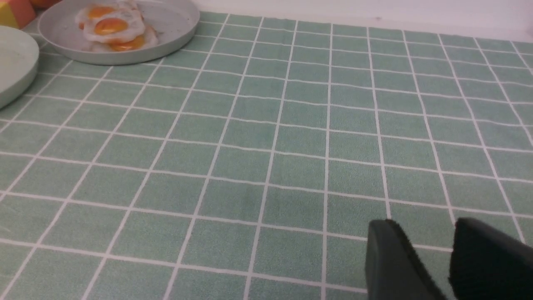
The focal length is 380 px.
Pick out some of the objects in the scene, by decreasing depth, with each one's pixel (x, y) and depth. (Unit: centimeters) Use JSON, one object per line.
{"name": "gray round plate", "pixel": [175, 22], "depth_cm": 49.6}
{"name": "fried egg", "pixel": [149, 39], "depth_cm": 44.6}
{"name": "fried egg", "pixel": [121, 26], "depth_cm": 44.0}
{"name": "white round plate", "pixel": [19, 52], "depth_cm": 41.4}

